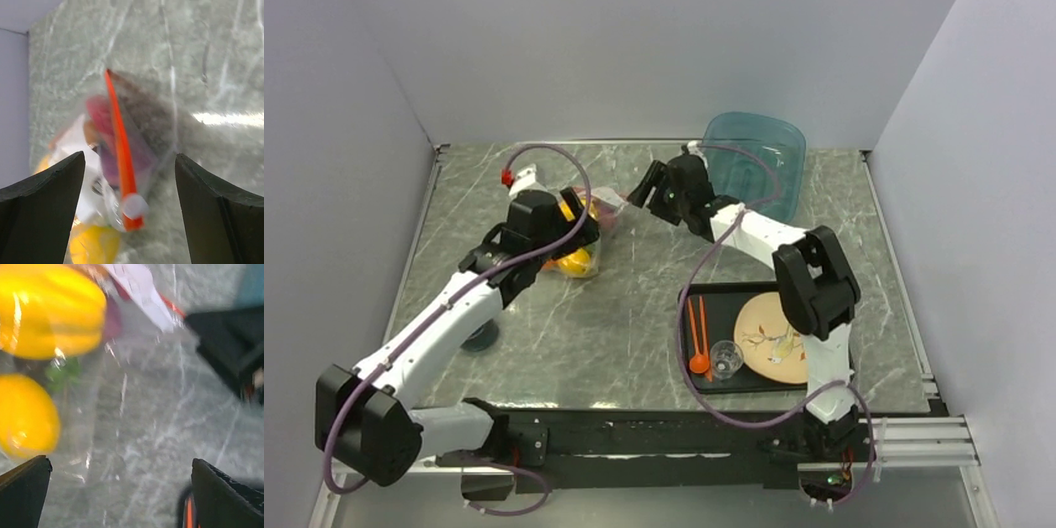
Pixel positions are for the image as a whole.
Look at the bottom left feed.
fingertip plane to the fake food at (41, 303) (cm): 12.1
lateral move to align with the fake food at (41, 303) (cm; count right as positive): -6.1
